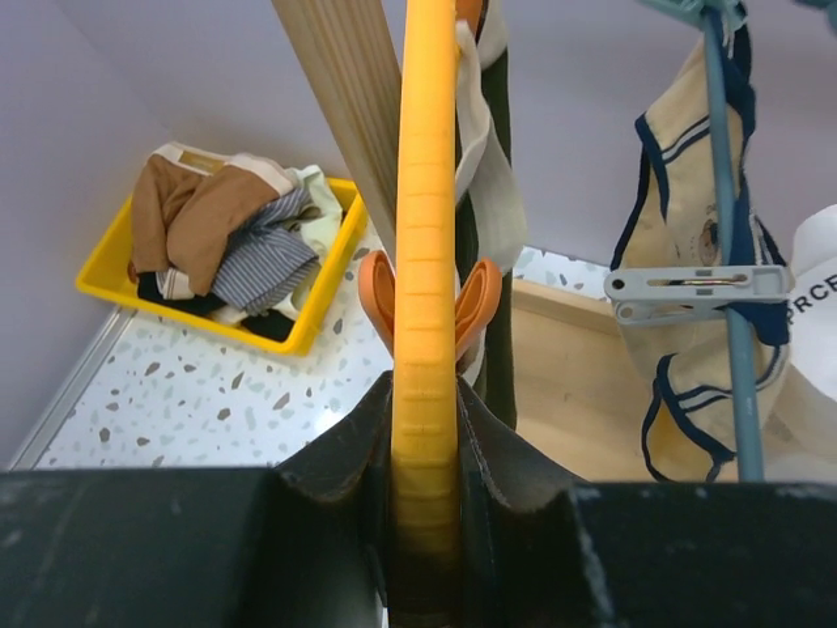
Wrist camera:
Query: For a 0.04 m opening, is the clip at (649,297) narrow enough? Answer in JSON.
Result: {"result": true}
